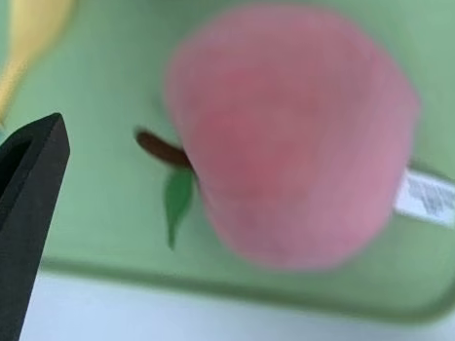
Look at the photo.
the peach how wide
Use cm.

11 cm

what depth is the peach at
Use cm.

26 cm

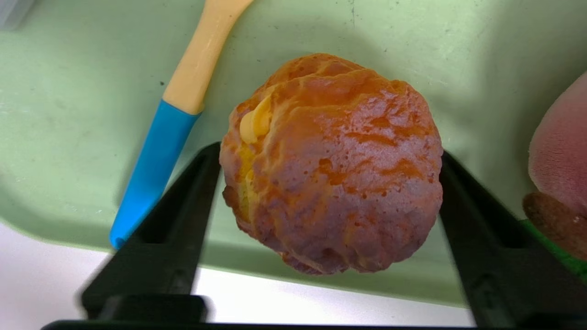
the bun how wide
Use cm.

6 cm

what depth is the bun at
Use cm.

7 cm

